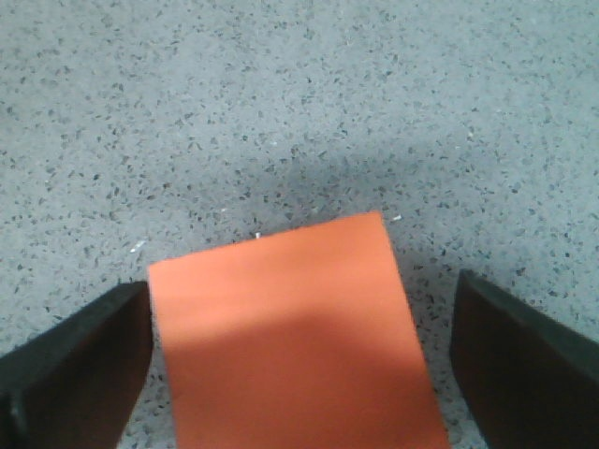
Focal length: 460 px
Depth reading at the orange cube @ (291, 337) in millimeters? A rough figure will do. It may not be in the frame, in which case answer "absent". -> 107 mm
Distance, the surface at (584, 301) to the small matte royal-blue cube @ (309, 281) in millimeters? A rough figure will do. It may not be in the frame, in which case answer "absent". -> absent
